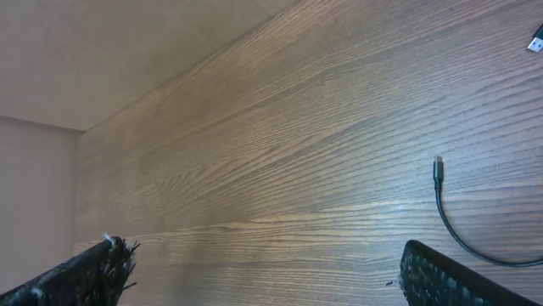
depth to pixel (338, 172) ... 0.420 m
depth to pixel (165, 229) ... 0.645 m
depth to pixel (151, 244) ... 0.670 m
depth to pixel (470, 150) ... 0.328 m
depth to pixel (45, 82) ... 0.668 m
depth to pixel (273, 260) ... 0.466 m
